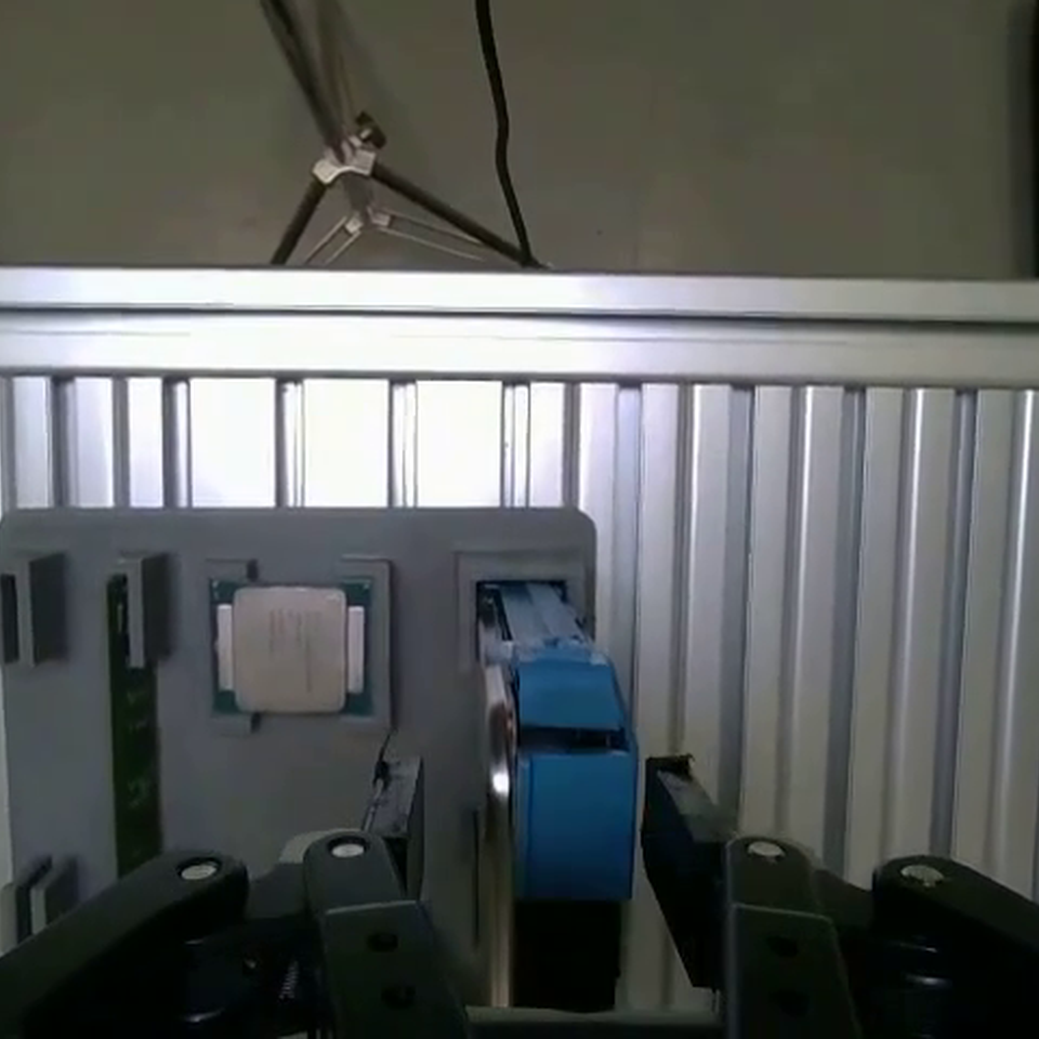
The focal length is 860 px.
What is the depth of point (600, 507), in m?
0.301
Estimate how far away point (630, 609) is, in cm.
30.4
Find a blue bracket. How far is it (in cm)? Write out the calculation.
Position in the image: (576, 745)
Edges: (517, 746), (634, 733)
Apparent span = √((634 - 517)² + (746 - 733)²) = 118 px
Physical span ≈ 2.1 cm
Depth = focal length · physical span / apparent span = 860 · 2.1 / 118 = 15.3 cm
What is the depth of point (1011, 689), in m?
0.309
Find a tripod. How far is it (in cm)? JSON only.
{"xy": [349, 163], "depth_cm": 90.1}
